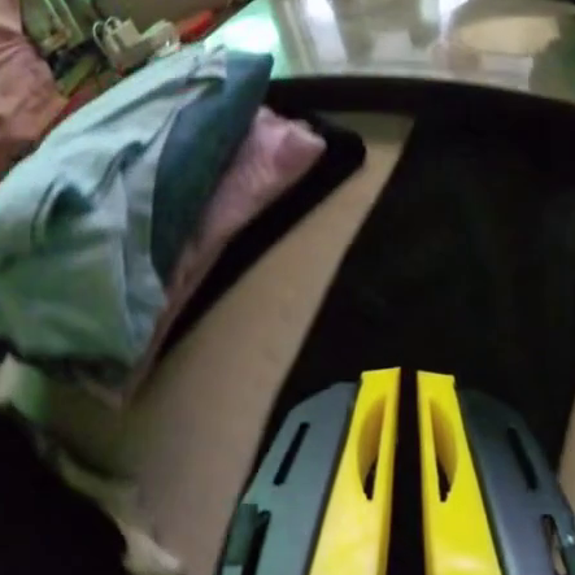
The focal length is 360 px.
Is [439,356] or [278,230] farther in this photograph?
[278,230]

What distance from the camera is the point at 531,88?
0.871 feet

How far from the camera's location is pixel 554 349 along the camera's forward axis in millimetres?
200

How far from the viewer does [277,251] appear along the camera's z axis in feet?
1.061

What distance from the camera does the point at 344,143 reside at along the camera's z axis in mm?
341

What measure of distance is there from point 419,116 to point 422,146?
41mm

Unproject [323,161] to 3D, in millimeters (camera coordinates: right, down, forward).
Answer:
(28, -115, 333)

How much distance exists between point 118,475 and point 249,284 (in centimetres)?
20.3

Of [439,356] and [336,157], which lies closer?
[439,356]

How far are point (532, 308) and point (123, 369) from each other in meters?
0.314

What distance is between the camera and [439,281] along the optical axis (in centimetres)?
25.6

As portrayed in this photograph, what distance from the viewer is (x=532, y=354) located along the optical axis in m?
0.205

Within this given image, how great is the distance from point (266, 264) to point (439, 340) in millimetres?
159

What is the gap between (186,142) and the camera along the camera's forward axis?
0.936ft

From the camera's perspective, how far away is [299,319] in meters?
0.284

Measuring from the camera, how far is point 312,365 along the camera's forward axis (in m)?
0.263

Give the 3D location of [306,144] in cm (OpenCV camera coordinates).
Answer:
(1.2, -12.9, 33.0)

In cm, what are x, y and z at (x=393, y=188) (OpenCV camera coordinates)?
(8.8, -8.9, 31.2)

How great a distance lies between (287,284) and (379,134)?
18.1cm
